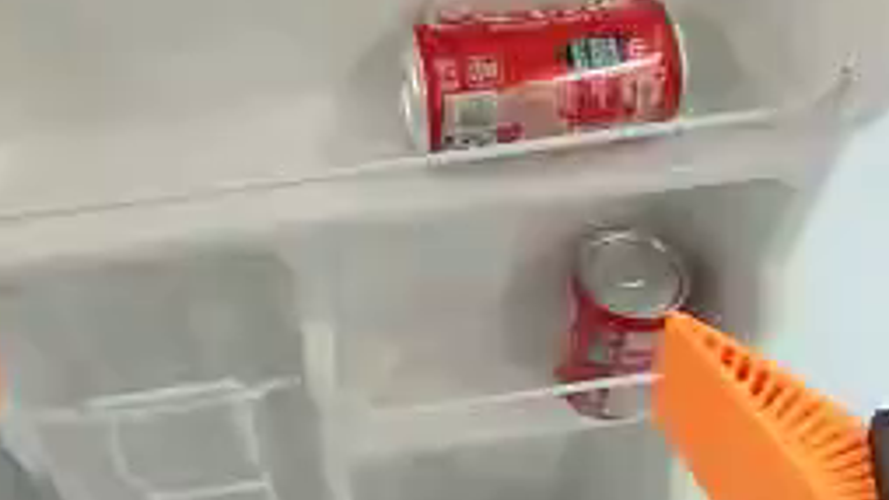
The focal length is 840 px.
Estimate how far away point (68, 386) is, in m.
0.378
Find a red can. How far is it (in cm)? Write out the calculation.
Location: (554, 71)
Opposite edges: (418, 87), (679, 60)
Size in the image = sqrt((679 - 418)^2 + (87 - 60)^2) = 262 px
Real size: about 9.8 cm
Distance from the camera = focal length * real size / size in the image = 840 * 9.8 / 262 = 31.4 cm
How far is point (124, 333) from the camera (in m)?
0.358
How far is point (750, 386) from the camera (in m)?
0.152
